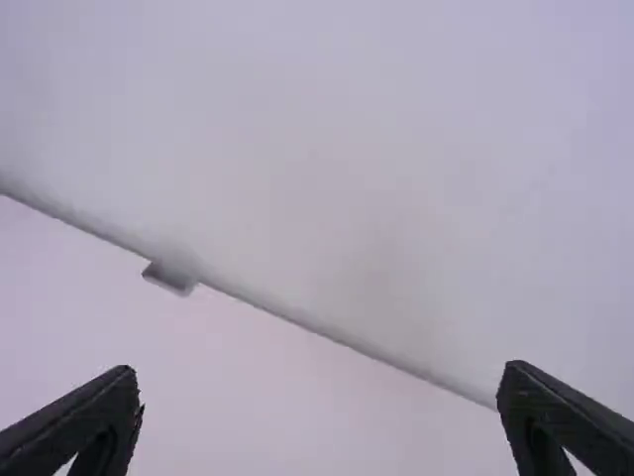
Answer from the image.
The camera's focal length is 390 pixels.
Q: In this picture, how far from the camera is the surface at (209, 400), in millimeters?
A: 409 millimeters
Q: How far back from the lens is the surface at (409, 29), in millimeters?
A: 314 millimeters
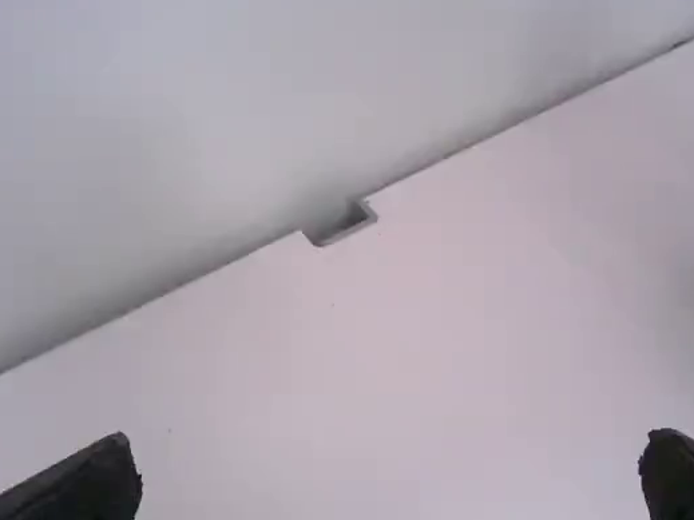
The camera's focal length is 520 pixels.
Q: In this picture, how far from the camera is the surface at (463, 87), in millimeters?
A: 504 millimeters
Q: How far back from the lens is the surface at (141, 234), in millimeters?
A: 417 millimeters
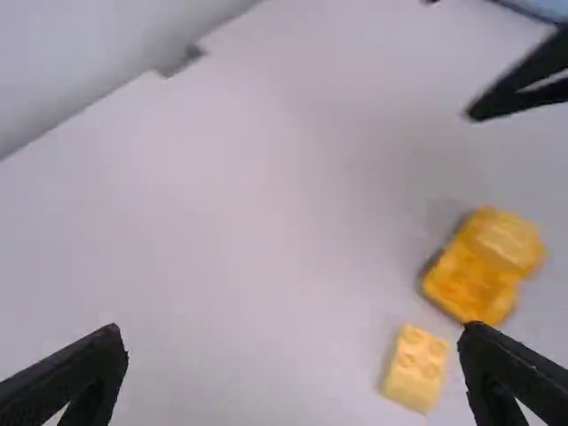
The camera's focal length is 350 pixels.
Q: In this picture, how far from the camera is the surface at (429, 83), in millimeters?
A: 385 millimeters
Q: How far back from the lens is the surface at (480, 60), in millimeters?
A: 402 millimeters
